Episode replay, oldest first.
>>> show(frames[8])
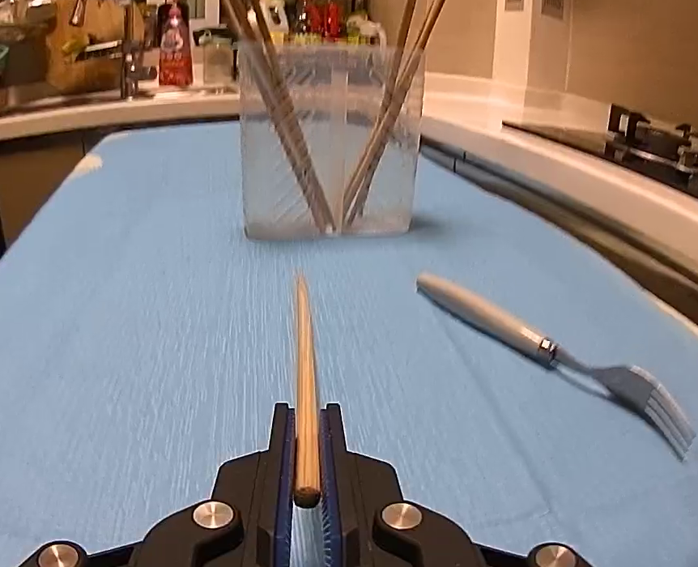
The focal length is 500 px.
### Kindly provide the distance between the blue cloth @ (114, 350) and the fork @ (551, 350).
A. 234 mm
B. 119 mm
A.

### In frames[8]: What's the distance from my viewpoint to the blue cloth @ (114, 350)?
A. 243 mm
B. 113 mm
A.

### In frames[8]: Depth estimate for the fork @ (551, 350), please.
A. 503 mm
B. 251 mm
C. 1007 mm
B.

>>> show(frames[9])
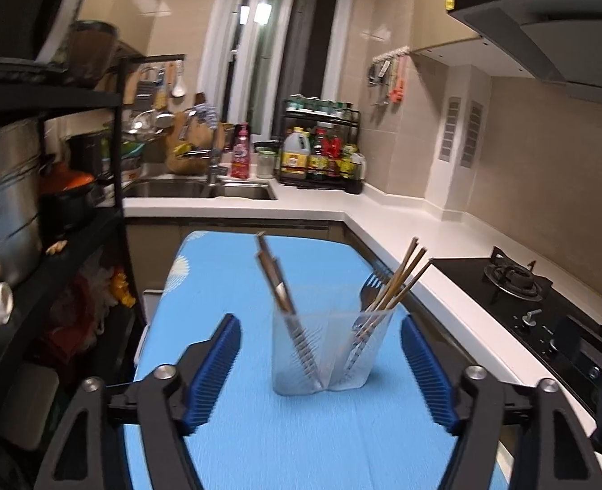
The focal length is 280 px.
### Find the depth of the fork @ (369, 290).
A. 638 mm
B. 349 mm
B.

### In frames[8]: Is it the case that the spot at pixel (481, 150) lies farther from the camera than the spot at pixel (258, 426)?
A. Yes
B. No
A.

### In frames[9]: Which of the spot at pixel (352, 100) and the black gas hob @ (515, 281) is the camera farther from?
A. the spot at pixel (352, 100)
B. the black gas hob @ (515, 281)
A.

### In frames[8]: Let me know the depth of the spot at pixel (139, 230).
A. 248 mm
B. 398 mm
B.

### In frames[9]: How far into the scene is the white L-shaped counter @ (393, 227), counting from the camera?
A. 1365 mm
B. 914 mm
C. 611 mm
B.

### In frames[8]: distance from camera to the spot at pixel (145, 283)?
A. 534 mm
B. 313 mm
B.

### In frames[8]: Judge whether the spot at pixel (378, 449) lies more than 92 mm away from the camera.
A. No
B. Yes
B.

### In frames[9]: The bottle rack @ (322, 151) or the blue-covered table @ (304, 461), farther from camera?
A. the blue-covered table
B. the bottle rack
B.

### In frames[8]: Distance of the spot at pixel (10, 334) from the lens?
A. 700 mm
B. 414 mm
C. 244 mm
C.

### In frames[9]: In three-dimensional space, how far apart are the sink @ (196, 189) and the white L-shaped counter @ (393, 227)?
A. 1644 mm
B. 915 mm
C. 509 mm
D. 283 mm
B.

